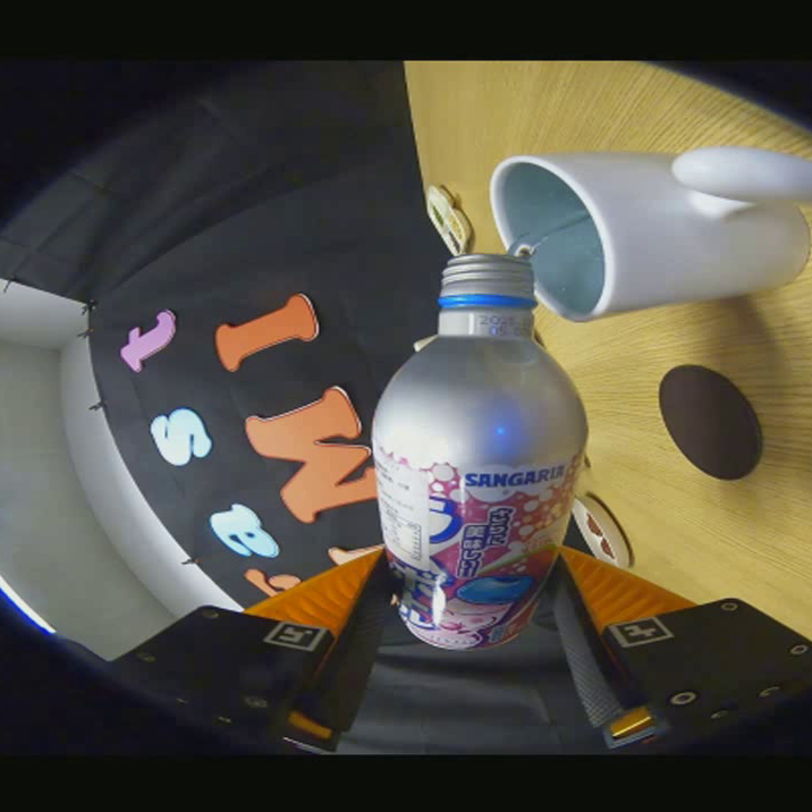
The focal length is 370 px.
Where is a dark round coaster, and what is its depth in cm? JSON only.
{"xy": [707, 412], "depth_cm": 20.3}
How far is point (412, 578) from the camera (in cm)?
11.5
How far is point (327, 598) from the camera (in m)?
0.101
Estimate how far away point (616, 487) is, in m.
0.464
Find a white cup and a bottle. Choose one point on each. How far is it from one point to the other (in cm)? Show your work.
White cup: pixel (652, 228), depth ≈ 7.2 cm
Bottle: pixel (480, 423), depth ≈ 8.8 cm
Gap in the image plane ≈ 7.2 cm
Depth gap = 8.8 − 7.2 = 1.6 cm
Distance = √(gap in the image plane² + depth gap²) = √(7.2² + 1.6²) = 7.4 cm
